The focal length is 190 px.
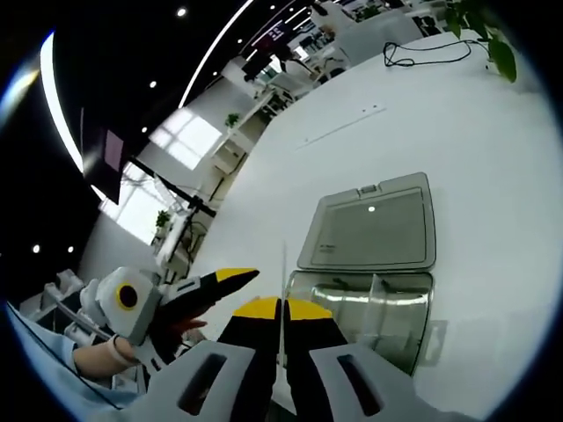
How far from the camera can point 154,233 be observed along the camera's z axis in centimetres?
371.6

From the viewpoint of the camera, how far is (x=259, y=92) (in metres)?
3.45

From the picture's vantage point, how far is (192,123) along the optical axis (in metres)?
4.39

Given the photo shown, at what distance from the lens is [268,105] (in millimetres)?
3412

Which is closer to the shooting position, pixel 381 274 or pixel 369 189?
pixel 381 274

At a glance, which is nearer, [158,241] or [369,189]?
[369,189]

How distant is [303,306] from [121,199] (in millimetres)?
5047

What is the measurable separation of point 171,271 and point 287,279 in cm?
352.3

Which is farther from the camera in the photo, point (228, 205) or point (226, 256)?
point (228, 205)

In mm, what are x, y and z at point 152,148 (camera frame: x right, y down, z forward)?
(-3377, -1764, 3777)

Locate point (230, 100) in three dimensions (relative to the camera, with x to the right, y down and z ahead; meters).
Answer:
(-1.641, -3.690, 5.001)

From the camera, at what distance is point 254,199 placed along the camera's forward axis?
0.56 metres

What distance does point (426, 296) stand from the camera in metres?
0.13

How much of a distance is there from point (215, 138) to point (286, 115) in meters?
4.58

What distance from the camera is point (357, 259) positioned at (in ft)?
0.60

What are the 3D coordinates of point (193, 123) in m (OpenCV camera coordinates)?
(-2.534, -2.626, 4.410)

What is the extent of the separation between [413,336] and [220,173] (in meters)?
5.19

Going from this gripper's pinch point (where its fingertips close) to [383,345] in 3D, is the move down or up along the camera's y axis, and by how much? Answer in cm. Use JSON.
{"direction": "down", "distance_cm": 6.7}

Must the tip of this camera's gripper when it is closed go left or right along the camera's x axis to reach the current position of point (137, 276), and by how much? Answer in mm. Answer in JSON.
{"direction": "left", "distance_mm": 156}

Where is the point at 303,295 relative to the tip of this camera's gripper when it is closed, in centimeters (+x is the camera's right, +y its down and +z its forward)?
(2.3, 4.1, 9.7)

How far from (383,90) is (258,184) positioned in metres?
0.49

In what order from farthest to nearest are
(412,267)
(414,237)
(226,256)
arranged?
1. (226,256)
2. (414,237)
3. (412,267)

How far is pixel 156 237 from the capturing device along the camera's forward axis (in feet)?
8.93

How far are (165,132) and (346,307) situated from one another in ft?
18.07

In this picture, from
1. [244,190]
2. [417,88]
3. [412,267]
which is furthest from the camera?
[244,190]

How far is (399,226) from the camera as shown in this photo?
0.555ft

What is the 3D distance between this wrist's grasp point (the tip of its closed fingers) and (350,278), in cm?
8.8
